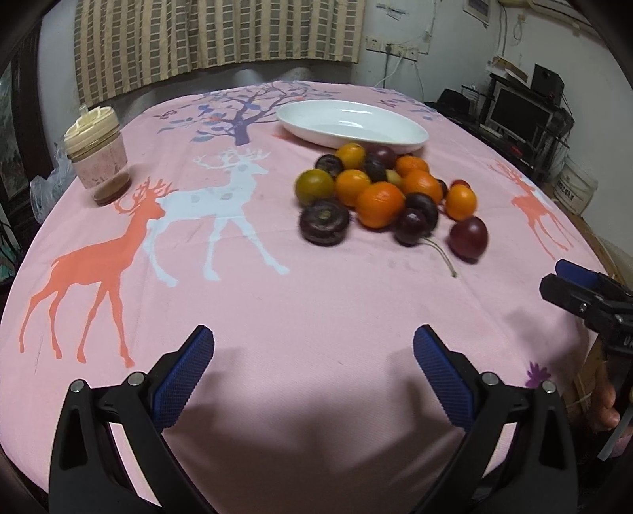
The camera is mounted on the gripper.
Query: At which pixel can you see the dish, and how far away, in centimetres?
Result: column 351, row 124, 40.0 centimetres
